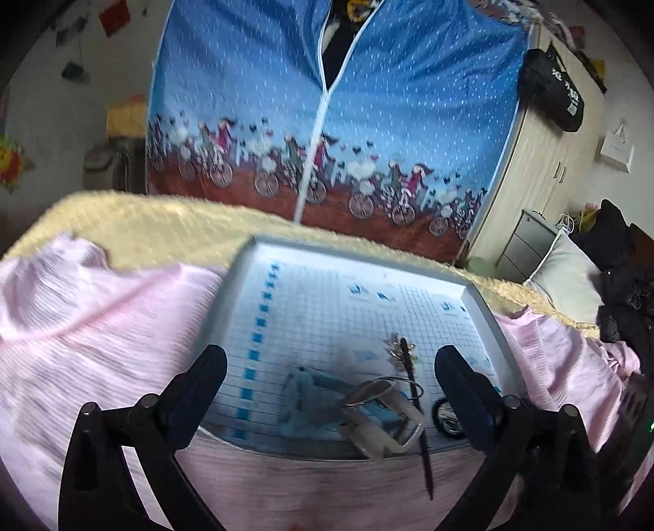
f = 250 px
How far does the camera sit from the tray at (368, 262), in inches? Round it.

~14 in.

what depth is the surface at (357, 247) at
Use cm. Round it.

~43 cm.

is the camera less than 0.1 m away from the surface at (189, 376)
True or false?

True.

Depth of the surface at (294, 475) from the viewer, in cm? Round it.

~14 cm.

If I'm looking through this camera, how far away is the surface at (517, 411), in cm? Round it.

~5 cm.

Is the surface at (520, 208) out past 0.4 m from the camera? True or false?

True.

